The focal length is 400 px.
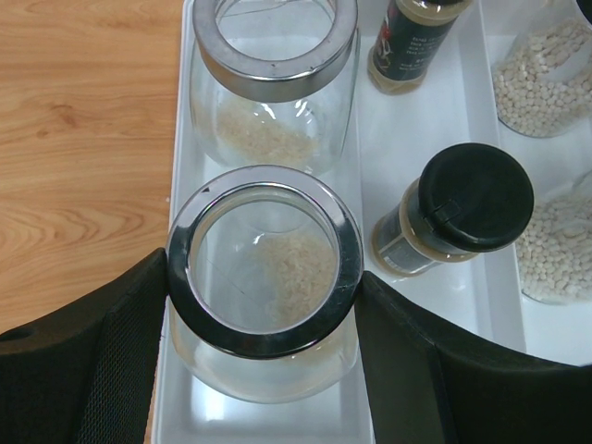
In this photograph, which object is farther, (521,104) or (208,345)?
(521,104)

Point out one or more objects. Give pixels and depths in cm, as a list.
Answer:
- tray (423, 130): 26.8 cm

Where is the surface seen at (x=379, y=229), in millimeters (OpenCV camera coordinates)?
(46, 4, 225)

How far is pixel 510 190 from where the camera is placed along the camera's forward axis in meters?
0.15

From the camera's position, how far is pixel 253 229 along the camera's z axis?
0.14m

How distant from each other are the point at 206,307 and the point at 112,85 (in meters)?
0.22

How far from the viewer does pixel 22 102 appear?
269 millimetres

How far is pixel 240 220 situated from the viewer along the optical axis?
0.14 m

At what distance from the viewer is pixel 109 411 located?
0.07 metres

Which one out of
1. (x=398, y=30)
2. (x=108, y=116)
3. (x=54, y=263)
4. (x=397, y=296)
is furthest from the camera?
(x=108, y=116)

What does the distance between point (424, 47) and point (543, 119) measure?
0.287 feet

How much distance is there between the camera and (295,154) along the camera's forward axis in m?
0.21

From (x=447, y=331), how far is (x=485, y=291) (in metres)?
0.17

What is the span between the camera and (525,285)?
23.4 cm

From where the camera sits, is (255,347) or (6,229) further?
(6,229)

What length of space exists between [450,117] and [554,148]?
6.9cm

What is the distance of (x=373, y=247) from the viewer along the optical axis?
238 millimetres

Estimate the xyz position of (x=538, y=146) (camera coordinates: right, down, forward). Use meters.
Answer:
(0.157, -0.049, 0.266)
